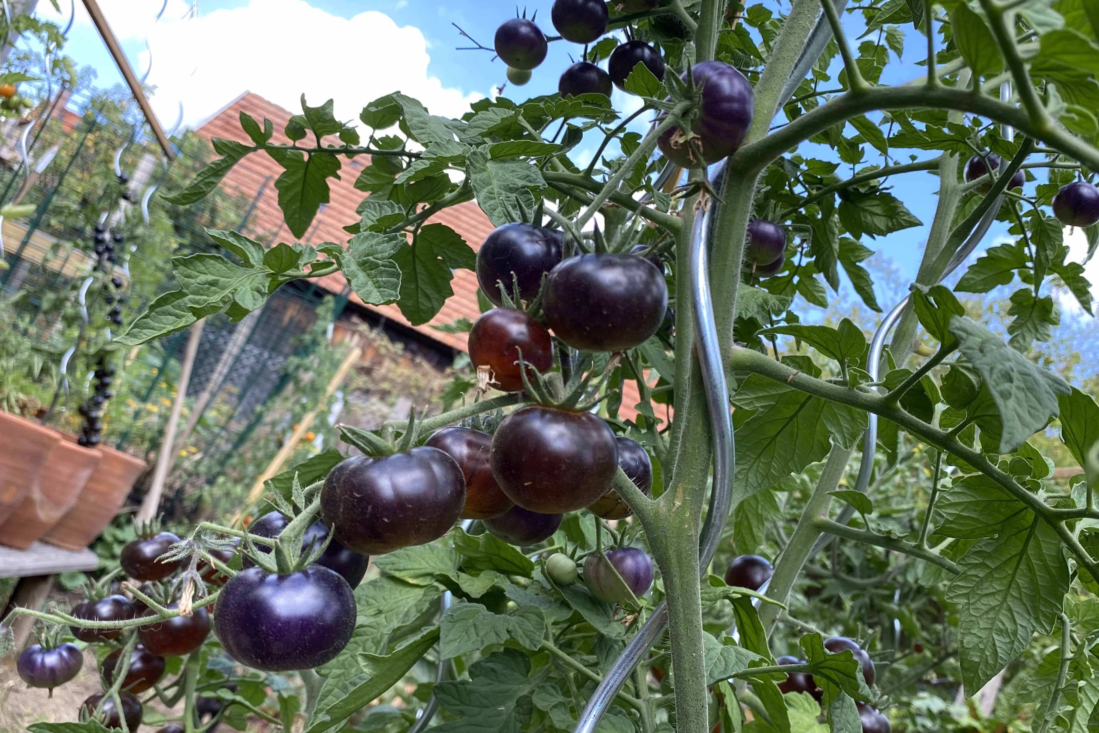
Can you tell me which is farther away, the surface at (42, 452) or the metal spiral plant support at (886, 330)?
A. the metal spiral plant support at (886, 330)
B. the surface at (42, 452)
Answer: B.
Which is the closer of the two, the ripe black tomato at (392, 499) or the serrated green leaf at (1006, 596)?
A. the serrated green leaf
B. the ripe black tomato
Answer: B.
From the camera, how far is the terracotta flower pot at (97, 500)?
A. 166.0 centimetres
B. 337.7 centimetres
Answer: A.
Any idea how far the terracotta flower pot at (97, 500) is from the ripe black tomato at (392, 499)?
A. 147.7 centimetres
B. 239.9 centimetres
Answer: A.
